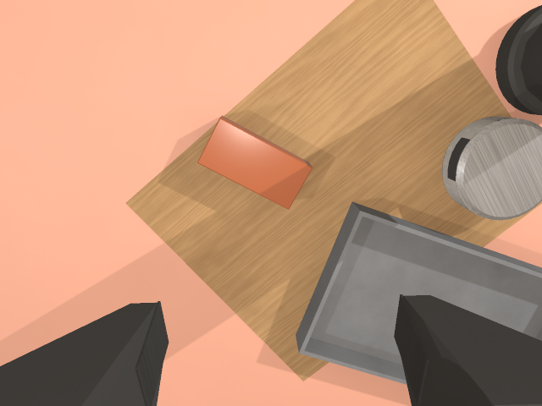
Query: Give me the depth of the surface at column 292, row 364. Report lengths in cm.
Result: It's about 42.3cm away.
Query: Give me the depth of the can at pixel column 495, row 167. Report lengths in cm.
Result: It's about 34.3cm away.
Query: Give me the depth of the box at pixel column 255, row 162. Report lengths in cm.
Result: It's about 33.9cm away.
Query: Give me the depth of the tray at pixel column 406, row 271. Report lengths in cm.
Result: It's about 39.8cm away.
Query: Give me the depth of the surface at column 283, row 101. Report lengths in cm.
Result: It's about 35.5cm away.
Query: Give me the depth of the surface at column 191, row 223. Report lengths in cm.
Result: It's about 37.9cm away.
